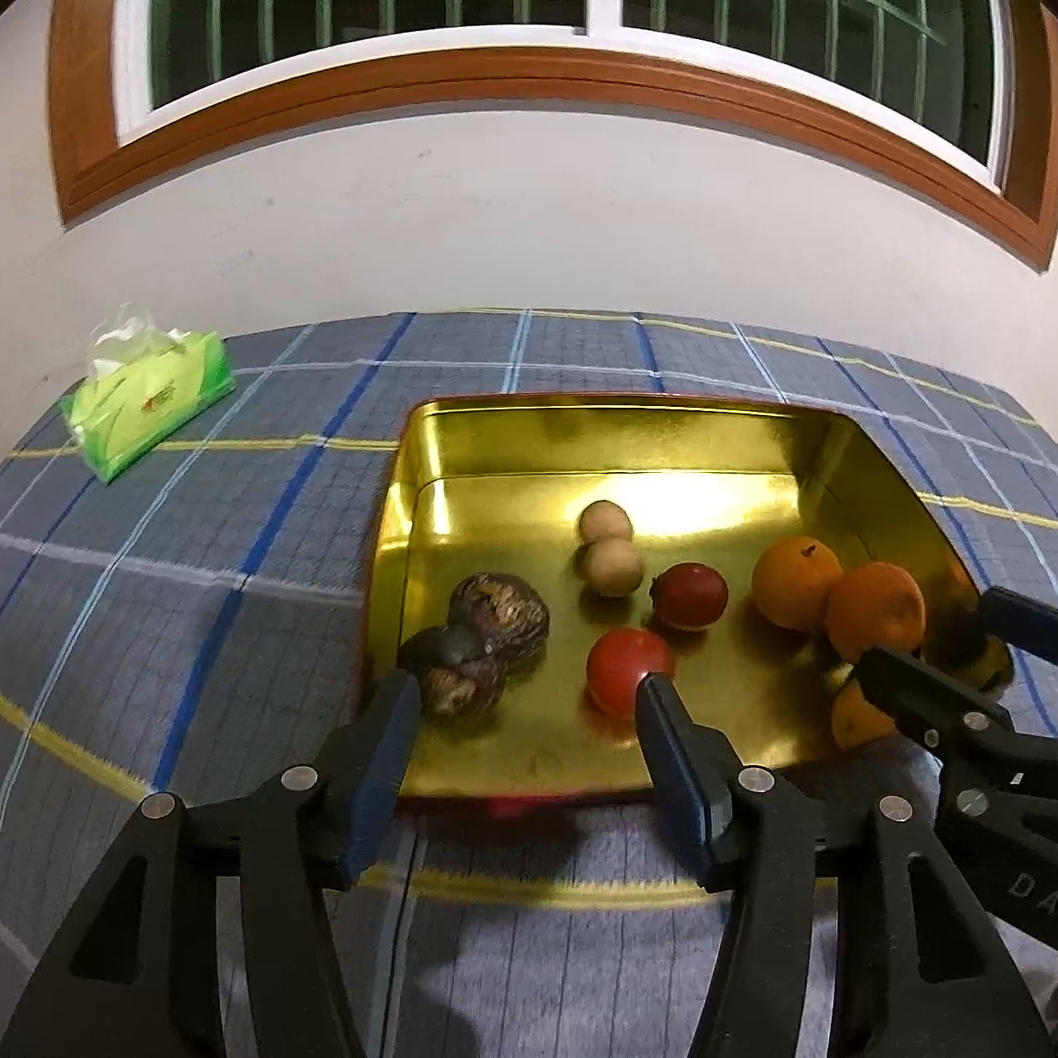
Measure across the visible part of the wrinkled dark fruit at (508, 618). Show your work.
True span: about 3.6 cm
Opposite edges: (462, 581), (541, 644)
Span in pixels = sqrt((541 - 462)^2 + (644 - 581)^2) = 101 px
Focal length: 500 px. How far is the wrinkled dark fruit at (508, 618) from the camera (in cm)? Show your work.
Distance from the camera = focal length * true span / span in pixels = 500 * 3.6 / 101 = 17.8 cm
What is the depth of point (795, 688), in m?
0.18
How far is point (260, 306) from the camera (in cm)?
52.3
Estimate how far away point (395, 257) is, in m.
0.50
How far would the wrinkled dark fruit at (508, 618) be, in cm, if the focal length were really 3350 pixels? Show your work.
Distance from the camera = focal length * true span / span in pixels = 3350 * 3.6 / 101 = 119.4 cm
